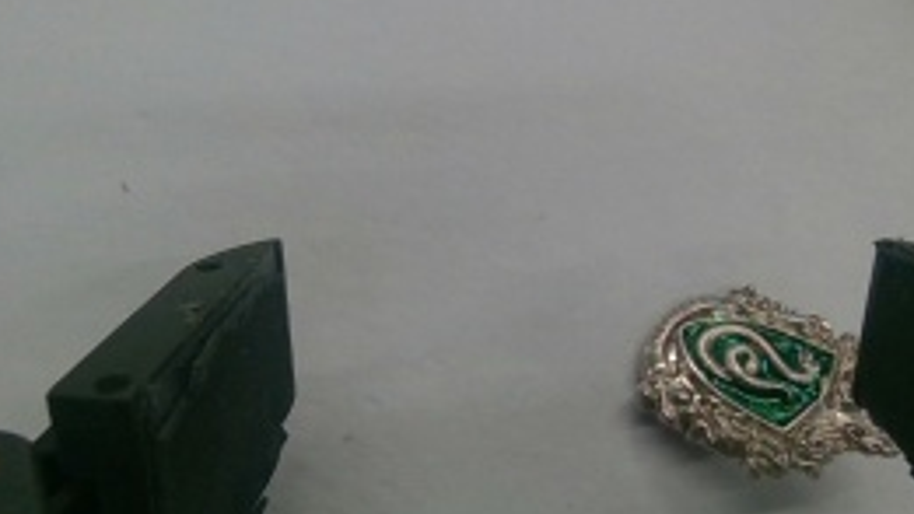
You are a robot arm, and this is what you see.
teleop here, will the silver-and-green crest badge fit between the pads at 30 millimeters open? Reply YES or NO. -> NO
